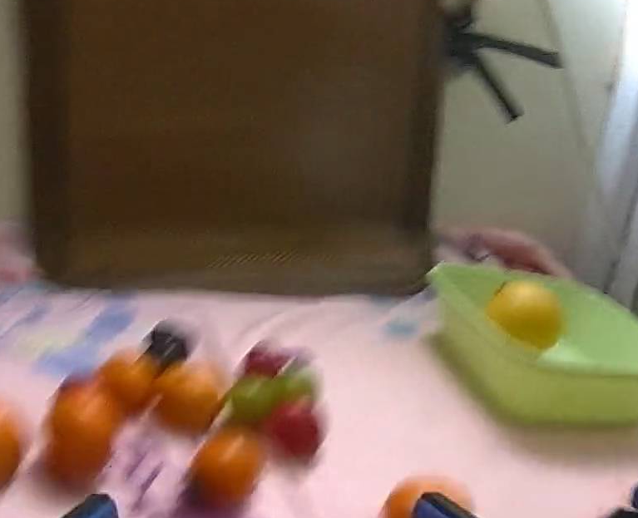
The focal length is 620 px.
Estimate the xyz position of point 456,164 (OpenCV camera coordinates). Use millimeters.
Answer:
(152, -108, 675)

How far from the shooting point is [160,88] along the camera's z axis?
51.4 centimetres

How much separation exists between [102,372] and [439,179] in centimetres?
45.3

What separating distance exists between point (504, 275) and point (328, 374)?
0.679 feet

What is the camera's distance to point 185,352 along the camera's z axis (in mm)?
389

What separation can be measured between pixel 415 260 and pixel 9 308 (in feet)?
1.277

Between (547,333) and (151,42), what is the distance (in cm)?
39.7

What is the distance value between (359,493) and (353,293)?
272 mm

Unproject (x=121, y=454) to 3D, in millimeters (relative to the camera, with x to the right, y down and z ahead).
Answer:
(-103, 100, 299)

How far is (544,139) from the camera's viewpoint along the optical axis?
708mm

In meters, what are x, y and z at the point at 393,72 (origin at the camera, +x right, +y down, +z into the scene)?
(0.074, -0.183, 0.584)

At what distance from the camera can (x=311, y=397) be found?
13.87 inches

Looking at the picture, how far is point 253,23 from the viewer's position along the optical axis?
51.9 centimetres

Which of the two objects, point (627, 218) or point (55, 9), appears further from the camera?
point (627, 218)

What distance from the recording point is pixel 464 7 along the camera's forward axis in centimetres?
59.9

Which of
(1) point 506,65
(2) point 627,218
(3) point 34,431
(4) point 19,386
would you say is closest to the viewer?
(3) point 34,431

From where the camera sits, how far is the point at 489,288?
525 millimetres

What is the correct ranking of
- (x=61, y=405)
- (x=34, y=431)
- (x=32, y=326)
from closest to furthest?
(x=61, y=405)
(x=34, y=431)
(x=32, y=326)

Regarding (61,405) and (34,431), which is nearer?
(61,405)

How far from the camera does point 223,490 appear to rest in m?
0.273

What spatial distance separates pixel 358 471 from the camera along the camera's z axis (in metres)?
0.323

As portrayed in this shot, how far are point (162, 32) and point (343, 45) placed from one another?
0.165m

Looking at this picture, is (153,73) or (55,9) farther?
(153,73)
